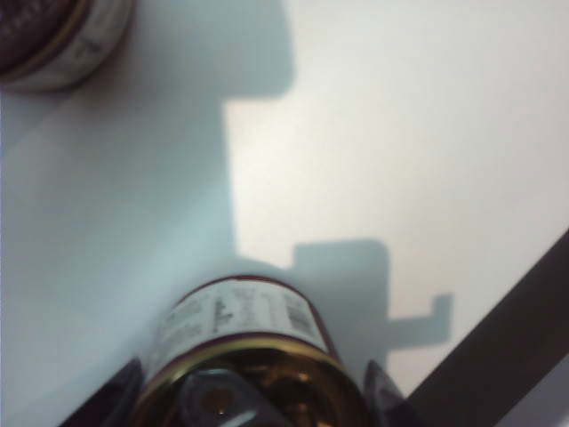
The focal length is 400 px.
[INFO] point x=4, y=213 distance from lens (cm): 10
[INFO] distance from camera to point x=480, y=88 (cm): 11
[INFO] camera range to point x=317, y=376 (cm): 9
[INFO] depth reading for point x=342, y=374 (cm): 9
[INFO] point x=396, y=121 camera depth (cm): 11
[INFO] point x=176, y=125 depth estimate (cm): 10
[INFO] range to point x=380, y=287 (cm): 12
